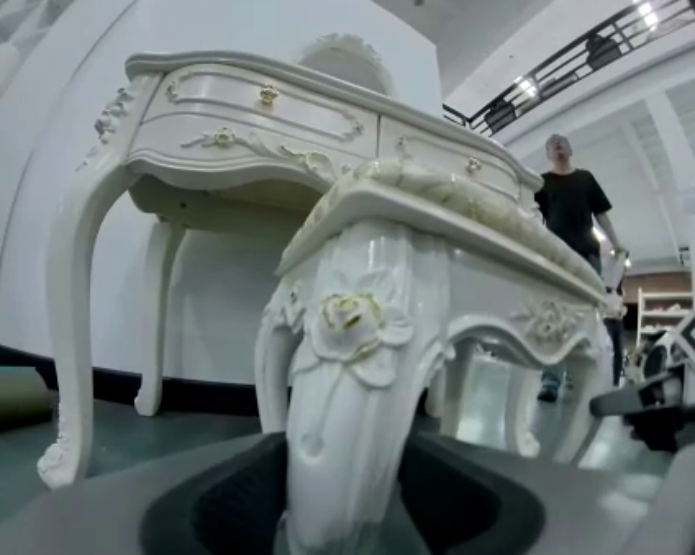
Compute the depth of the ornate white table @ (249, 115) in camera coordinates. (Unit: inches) Approximately 13.4 inches.
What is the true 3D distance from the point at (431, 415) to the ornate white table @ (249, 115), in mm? Approximately 996 millimeters.
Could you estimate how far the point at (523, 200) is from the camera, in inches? Maybe 21.5 inches.
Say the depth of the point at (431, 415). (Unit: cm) Roughly 79.4 centimeters from the viewpoint.
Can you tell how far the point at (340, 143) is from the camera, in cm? I'd say 40.3 centimeters.
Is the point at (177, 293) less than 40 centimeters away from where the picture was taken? No.
